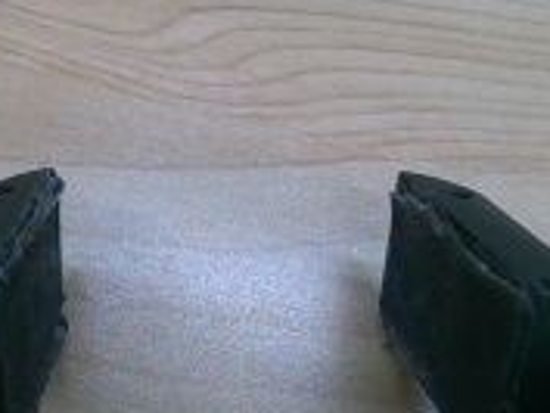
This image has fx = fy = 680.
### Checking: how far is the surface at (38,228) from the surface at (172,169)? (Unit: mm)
Somewhere around 49 mm.

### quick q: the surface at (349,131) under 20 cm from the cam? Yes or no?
Yes.

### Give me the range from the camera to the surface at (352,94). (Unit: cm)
It's 13.3 cm away.

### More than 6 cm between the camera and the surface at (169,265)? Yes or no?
Yes.

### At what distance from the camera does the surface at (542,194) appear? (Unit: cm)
The camera is 12.7 cm from the surface at (542,194).

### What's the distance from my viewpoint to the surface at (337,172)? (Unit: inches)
I'd estimate 4.9 in.

